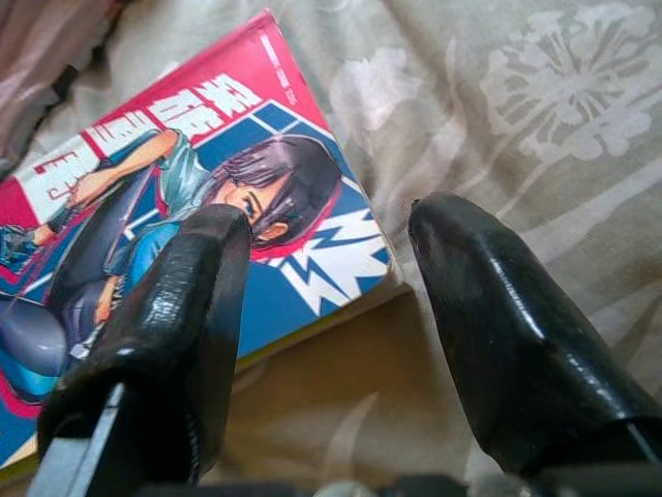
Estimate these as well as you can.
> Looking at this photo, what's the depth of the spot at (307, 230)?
approximately 0.134 m
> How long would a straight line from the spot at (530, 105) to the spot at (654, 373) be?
approximately 0.087 m
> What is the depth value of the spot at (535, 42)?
approximately 0.146 m
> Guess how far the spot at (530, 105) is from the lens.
approximately 0.138 m
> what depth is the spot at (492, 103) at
approximately 0.143 m
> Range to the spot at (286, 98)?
approximately 0.167 m
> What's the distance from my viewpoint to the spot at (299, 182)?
approximately 0.145 m
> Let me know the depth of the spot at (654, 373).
approximately 0.104 m
